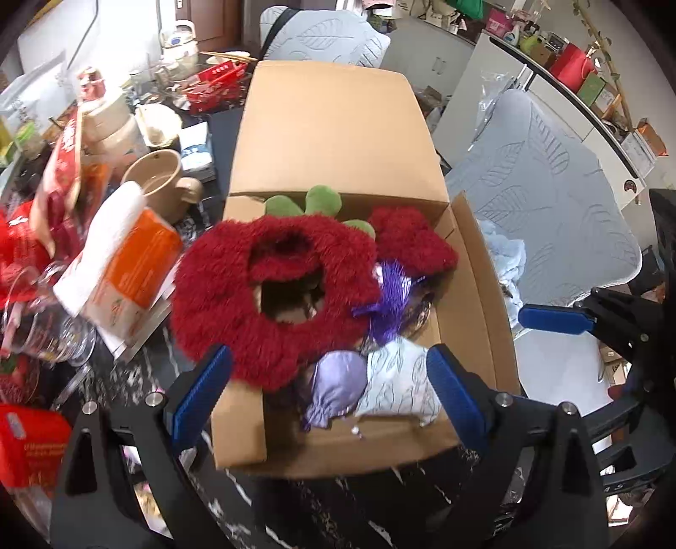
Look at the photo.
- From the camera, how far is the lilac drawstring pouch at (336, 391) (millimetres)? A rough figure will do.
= 204
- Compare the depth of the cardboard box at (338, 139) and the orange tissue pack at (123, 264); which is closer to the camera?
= orange tissue pack
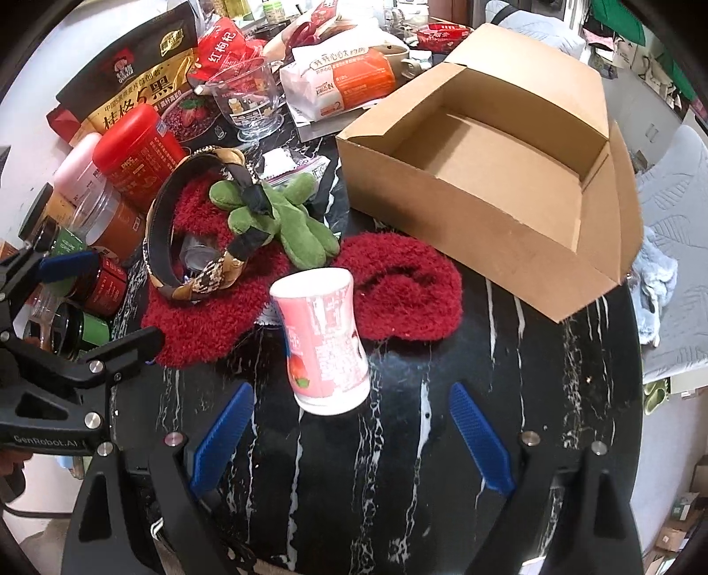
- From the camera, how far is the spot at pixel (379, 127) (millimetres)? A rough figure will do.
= 180
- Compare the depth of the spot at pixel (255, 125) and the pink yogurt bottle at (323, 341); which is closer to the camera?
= pink yogurt bottle at (323, 341)
